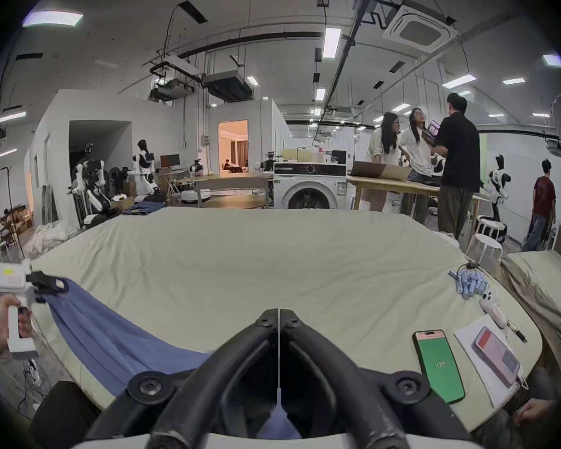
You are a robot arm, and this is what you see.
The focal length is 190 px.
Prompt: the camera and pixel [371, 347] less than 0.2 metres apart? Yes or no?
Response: No

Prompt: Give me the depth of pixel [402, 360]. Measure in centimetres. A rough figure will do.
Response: It's roughly 21 centimetres from the lens.

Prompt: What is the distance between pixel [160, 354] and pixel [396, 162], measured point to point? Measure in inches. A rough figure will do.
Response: Looks like 94 inches.

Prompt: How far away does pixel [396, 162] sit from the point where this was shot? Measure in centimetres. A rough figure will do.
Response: About 180 centimetres from the camera.

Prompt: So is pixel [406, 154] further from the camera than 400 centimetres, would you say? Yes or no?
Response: No

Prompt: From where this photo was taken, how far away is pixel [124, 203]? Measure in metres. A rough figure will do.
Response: Maybe 2.42 metres.

